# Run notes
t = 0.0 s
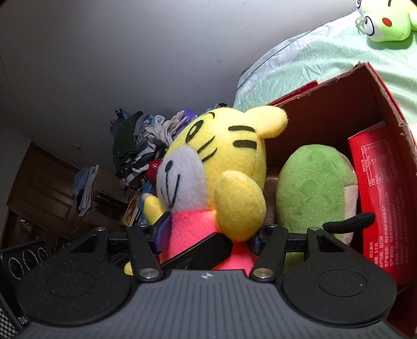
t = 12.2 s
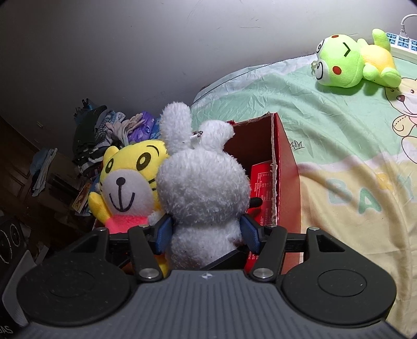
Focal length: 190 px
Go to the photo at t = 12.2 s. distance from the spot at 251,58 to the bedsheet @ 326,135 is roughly 371 millimeters
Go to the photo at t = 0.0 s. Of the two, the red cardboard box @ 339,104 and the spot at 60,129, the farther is the spot at 60,129.
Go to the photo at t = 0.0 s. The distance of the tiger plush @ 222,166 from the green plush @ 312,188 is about 67 millimeters.
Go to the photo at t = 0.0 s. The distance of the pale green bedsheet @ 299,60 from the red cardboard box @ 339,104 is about 296 millimeters.
